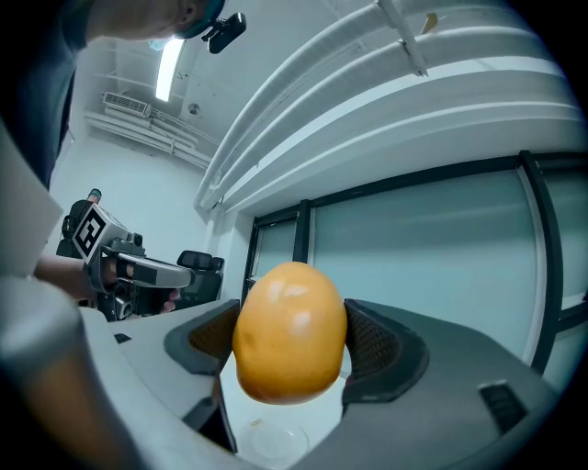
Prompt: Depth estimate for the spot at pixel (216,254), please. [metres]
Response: Approx. 2.135m

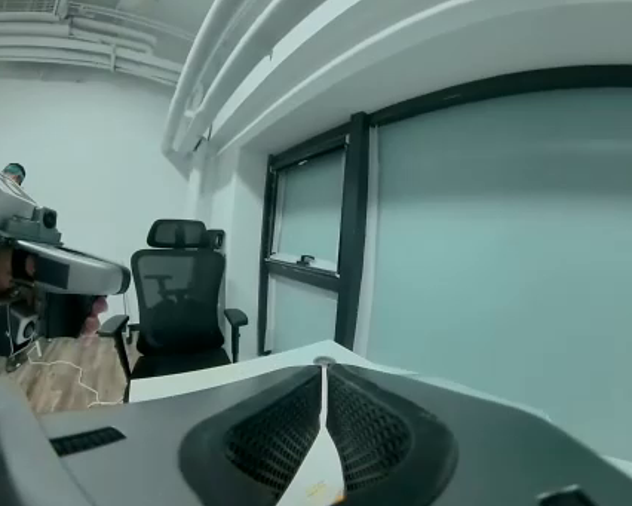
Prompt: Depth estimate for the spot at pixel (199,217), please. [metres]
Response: Approx. 2.102m

